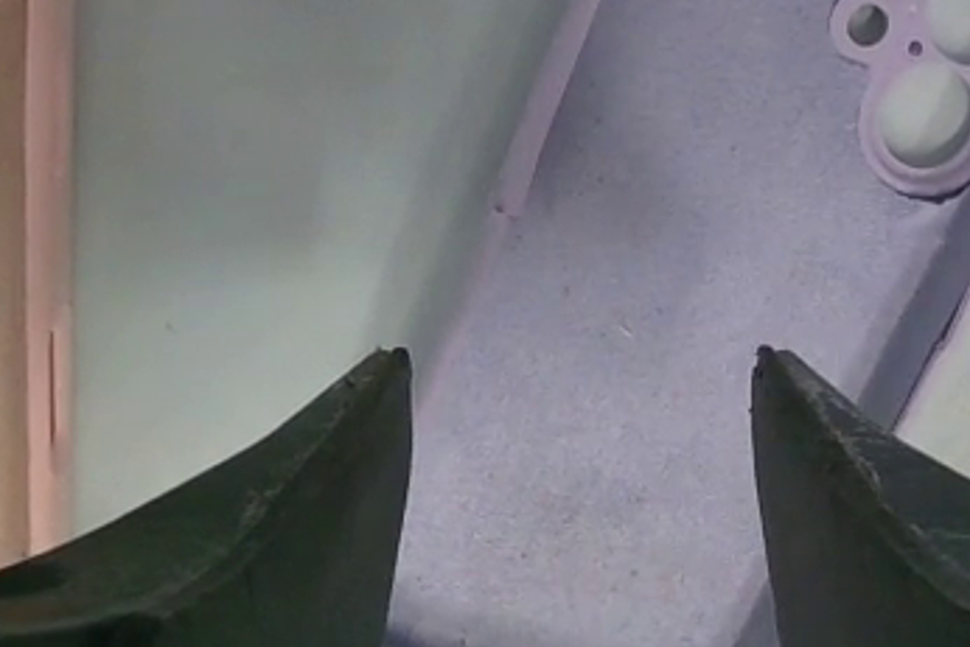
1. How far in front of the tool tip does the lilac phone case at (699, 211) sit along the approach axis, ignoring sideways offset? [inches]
approx. 1.3 inches
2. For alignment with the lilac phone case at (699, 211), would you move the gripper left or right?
right
